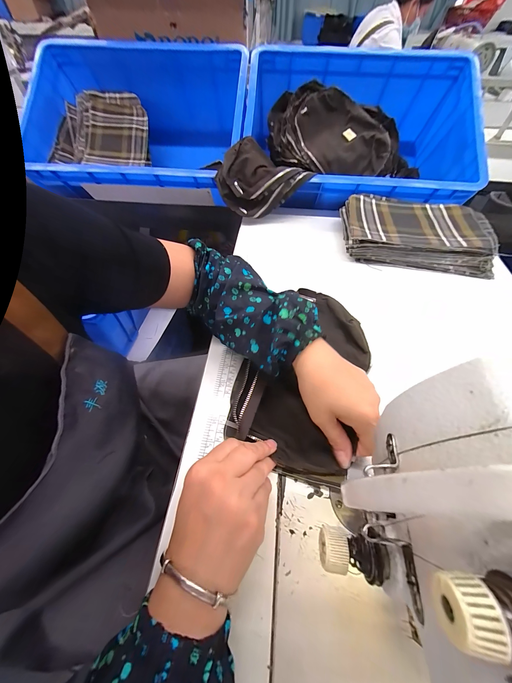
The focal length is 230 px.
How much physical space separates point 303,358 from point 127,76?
86.7 centimetres

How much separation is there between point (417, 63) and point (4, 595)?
110.2 centimetres

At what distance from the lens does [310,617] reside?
0.197m

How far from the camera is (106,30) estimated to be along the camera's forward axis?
1.998 feet

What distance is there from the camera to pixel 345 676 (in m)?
0.182

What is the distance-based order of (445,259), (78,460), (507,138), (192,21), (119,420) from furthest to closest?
(507,138) → (192,21) → (445,259) → (119,420) → (78,460)

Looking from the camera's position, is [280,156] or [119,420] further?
[280,156]

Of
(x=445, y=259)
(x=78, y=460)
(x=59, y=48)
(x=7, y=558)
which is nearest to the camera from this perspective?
(x=7, y=558)

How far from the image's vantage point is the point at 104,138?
0.611 m

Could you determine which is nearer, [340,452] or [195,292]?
[340,452]

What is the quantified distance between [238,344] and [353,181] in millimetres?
470

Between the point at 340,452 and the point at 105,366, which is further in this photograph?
the point at 105,366

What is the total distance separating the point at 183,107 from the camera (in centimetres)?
64.4

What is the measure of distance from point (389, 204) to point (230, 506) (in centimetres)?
60.7

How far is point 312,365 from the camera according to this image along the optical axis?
0.245 m

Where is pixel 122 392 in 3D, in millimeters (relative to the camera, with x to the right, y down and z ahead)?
(-189, 73, 332)

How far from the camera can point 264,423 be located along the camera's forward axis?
0.925ft

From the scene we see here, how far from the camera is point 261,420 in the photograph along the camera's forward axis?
0.930 feet

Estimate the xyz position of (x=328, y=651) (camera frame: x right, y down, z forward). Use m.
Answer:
(0.058, 0.248, 0.187)

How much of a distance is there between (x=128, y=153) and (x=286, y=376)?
2.342ft

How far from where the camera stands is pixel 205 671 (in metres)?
0.145

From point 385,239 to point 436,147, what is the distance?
461mm

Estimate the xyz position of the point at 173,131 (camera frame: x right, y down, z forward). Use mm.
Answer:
(-247, -625, 699)
